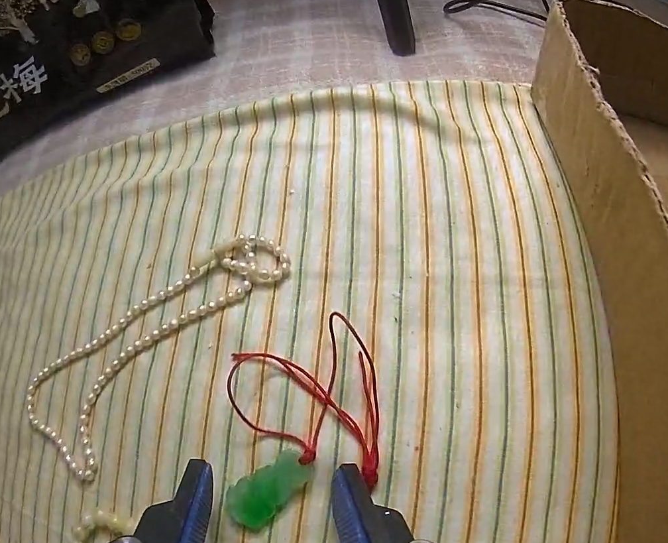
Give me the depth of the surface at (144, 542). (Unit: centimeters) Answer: 6.1cm
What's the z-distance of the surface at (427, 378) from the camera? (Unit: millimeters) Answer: 127mm
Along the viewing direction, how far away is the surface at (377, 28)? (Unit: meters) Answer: 0.228m
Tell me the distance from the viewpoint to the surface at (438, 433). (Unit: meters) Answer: 0.119m
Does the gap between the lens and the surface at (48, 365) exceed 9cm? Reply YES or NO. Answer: YES
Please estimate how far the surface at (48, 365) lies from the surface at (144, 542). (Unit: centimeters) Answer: 12.6cm
